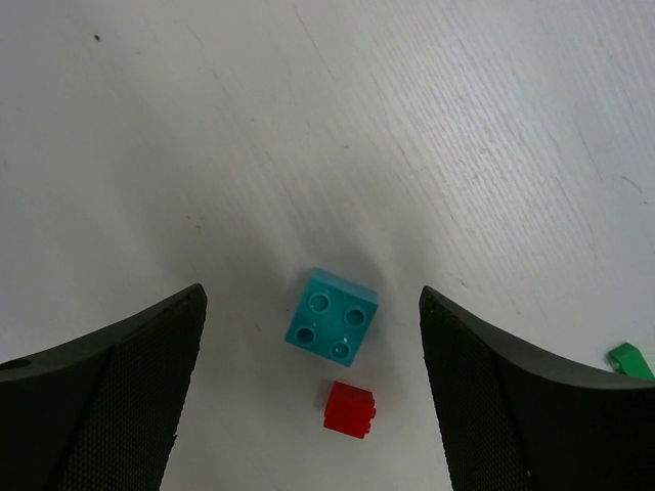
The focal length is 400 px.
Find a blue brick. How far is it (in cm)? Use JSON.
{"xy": [335, 312], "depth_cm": 16.9}
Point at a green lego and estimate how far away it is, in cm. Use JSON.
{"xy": [626, 360], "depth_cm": 17.9}
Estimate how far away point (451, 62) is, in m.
0.167
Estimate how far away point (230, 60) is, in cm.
17.2
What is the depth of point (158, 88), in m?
0.176
